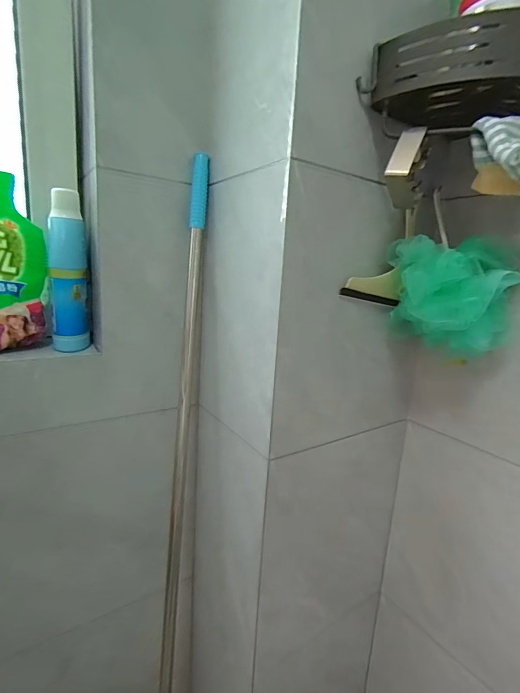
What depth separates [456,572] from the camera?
2.122ft

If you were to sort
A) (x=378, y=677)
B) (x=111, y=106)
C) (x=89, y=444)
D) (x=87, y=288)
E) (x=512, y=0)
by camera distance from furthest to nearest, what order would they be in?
(x=378, y=677) → (x=89, y=444) → (x=87, y=288) → (x=111, y=106) → (x=512, y=0)

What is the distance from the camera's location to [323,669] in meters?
0.74

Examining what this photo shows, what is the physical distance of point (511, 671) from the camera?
0.61m

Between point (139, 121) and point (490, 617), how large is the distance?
0.97 meters

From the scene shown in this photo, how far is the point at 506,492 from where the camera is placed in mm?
569

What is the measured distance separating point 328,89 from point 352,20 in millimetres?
96

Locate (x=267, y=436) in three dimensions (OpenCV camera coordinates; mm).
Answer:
(10, 127, 521)

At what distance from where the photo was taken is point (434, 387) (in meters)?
0.66

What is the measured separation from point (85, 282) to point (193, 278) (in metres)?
0.17

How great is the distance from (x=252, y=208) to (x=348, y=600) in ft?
2.47

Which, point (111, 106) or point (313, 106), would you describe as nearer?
point (313, 106)

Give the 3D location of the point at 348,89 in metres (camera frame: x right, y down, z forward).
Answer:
(0.114, -0.330, 0.470)

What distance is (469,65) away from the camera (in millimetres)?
421

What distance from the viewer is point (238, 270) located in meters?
0.56

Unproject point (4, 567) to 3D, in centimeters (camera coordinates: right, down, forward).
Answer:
(-44.7, 38.7, 64.3)

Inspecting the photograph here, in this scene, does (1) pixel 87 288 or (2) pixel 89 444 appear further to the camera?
(2) pixel 89 444

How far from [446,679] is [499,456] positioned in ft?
1.59

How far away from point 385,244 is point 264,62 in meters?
0.30

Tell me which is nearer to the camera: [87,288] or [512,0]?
[512,0]

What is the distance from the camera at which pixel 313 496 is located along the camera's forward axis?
595 mm

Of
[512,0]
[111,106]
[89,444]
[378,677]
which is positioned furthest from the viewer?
[378,677]

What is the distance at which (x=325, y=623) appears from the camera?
0.70 m
